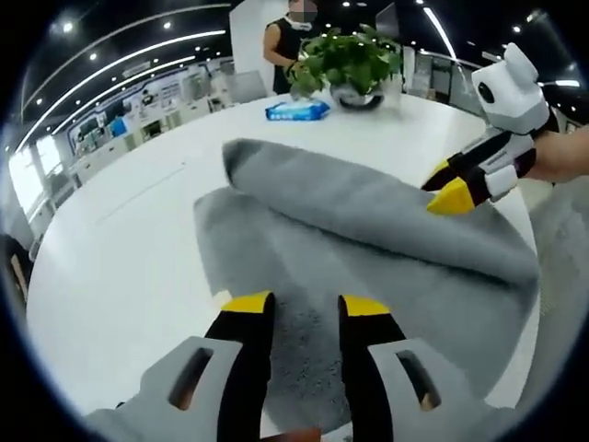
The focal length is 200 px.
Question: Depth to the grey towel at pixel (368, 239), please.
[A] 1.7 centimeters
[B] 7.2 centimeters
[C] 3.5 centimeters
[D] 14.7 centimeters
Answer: [D] 14.7 centimeters

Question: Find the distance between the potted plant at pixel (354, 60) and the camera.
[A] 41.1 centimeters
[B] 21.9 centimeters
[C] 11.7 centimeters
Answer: [A] 41.1 centimeters

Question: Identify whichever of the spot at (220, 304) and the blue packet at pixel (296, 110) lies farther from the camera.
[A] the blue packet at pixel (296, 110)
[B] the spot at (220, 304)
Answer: [A] the blue packet at pixel (296, 110)

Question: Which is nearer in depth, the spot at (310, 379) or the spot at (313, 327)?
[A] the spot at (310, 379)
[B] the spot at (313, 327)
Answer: [A] the spot at (310, 379)

